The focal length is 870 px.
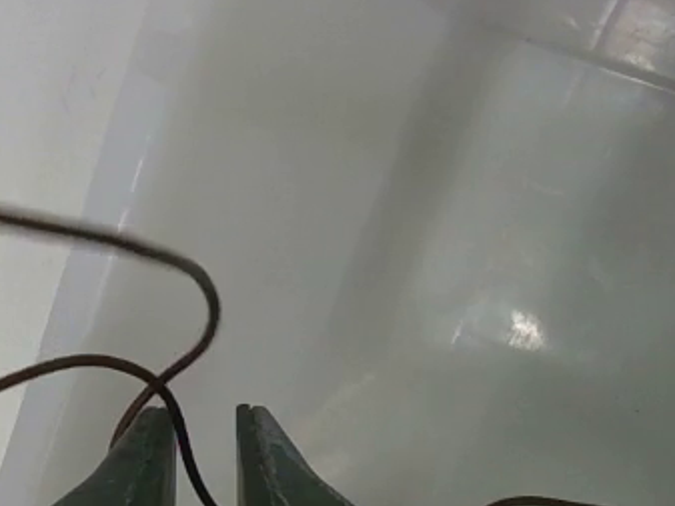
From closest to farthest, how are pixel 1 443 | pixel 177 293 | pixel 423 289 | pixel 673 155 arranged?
pixel 673 155
pixel 423 289
pixel 177 293
pixel 1 443

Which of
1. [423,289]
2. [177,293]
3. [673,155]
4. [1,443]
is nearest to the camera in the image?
[673,155]

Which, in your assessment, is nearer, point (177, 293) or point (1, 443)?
point (177, 293)

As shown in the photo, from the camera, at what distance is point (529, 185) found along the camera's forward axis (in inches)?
6.94

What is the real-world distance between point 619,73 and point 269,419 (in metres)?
0.091

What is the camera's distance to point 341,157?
7.62 inches

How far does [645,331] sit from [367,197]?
0.200ft

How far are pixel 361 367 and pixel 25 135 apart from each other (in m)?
0.117

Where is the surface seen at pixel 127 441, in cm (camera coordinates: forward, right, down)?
(11.9, -3.0, 2.7)

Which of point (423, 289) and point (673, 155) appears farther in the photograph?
point (423, 289)

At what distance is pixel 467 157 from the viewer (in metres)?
0.181

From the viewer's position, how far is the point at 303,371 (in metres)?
0.197

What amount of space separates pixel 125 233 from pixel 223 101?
0.141 feet

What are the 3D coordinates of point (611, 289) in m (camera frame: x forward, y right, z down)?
(0.170, 0.050, 0.007)

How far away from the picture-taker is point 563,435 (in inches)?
6.84

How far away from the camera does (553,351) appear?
0.573 feet

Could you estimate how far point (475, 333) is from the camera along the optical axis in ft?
0.594

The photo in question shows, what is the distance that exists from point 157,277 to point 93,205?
28 millimetres

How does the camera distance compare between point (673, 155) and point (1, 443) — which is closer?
point (673, 155)

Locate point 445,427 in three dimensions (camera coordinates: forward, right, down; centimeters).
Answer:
(18.4, 2.2, 3.7)

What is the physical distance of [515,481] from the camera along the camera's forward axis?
178mm

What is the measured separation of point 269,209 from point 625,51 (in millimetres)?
79

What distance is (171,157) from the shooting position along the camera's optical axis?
0.699 feet
